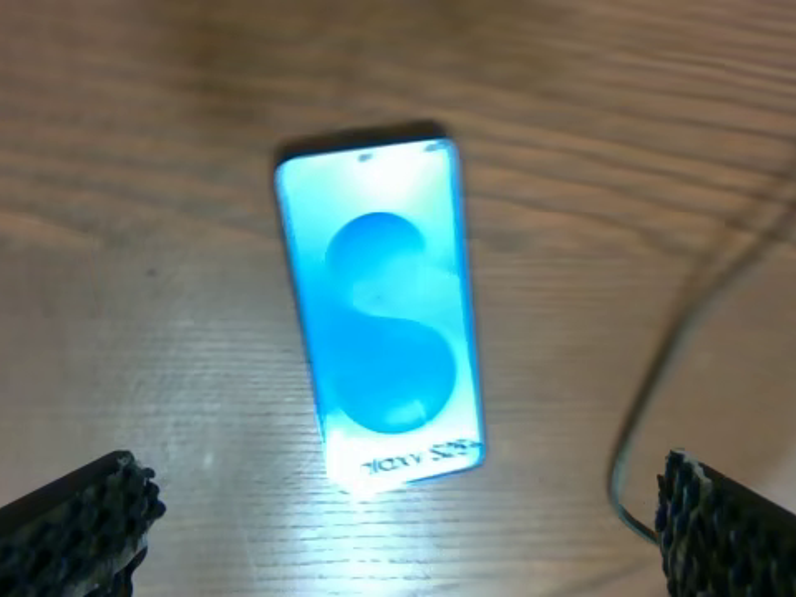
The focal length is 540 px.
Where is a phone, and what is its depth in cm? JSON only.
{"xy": [367, 181], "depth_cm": 22.0}
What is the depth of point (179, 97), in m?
0.205
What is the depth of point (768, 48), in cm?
24.9
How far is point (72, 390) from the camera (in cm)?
22.3
